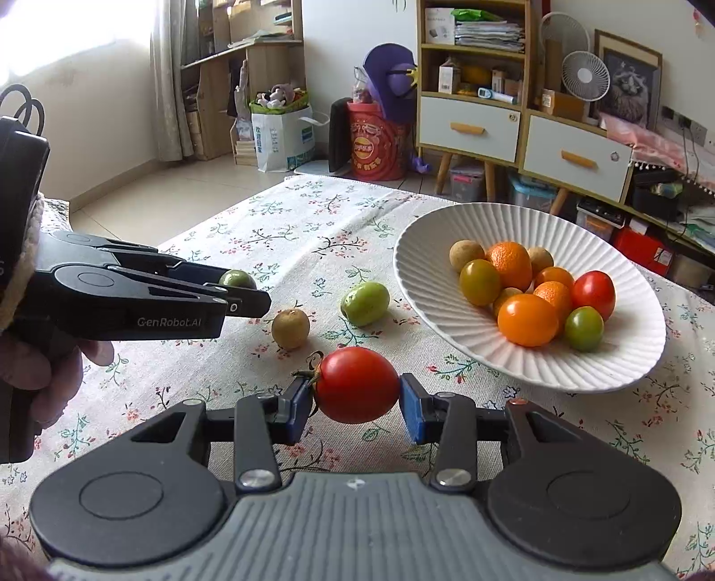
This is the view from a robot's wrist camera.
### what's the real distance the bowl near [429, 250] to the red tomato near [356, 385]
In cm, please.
roughly 14.6 centimeters

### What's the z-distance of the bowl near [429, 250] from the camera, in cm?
roughly 23.8 centimeters

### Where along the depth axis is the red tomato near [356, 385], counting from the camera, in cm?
roughly 12.2 centimeters

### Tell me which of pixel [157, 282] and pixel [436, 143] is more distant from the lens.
pixel [436, 143]

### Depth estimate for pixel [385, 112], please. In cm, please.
roughly 112.0 centimeters

